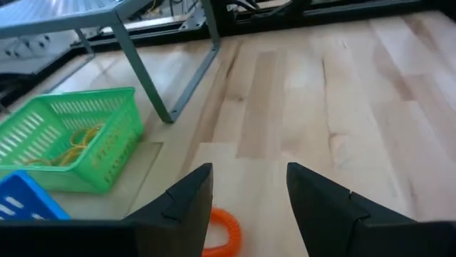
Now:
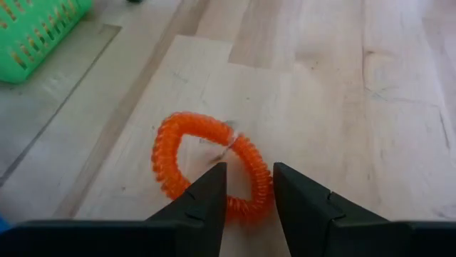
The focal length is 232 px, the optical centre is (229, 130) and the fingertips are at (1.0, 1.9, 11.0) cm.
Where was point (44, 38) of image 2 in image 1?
[118, 160]
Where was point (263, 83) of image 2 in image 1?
[261, 170]
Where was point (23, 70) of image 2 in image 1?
[107, 183]
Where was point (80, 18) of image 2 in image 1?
[137, 141]
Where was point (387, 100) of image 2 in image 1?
[349, 169]
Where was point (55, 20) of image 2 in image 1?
[124, 147]
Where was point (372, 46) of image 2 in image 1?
[334, 129]
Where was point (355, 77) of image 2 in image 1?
[325, 155]
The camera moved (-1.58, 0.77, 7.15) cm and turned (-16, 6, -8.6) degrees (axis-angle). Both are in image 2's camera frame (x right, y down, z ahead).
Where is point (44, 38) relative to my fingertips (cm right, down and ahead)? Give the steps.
Match in image 1: (118, 160)
Lens distortion: small
With the camera's turn undone = (118, 160) rotated by (16, -6, 8.6) degrees = (86, 75)
Parallax in x = 86 − 44 = 42 px
Pixels from centre = 86 − 229 = -143 px
Depth = (focal length × move right − pixels from centre × move ahead) ÷ parallax = (232 × (-1.58) − (-143) × 7.15) ÷ 42 = (-366.56 − (-1022.45)) ÷ 42 = 655.89 ÷ 42 = 15.6 cm
Right of the camera ≈ -12.7 cm
Down from the camera ≈ -6.2 cm
From the fingertips = (right, down, depth) − fingertips = (-12.7, -6.2, 15.6) − (1.0, 1.9, 11.0) = (-13.7, -8.1, 4.6) cm
If I closed now, would that point be between the fingertips? no
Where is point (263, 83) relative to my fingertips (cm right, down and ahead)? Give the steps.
Match in image 1: (261, 170)
Lens distortion: small
With the camera's turn undone = (261, 170) rotated by (16, -6, 8.6) degrees = (235, 107)
Parallax in x = 235 − 263 = -28 px
Pixels from centre = 235 − 229 = 6 px
Depth = (focal length × move right − pixels from centre × move ahead) ÷ parallax = (232 × (-1.58) − 6 × 7.15) ÷ (-28) = (-366.56 − 42.9) ÷ (-28) = -409.46 ÷ (-28) = 14.6 cm
Right of the camera = (x − centre x) × depth ÷ focal length = (263 − 229) × 14.6 ÷ 232 = 2.1 cm
Down from the camera = (y − centre y) × depth ÷ focal length = (83 − 130) × 14.6 ÷ 232 = -3.0 cm
From the fingertips = (right, down, depth) − fingertips = (2.1, -3.0, 14.6) − (1.0, 1.9, 11.0) = (1.1, -4.9, 3.6) cm
If I closed now, would that point be between the fingertips? no
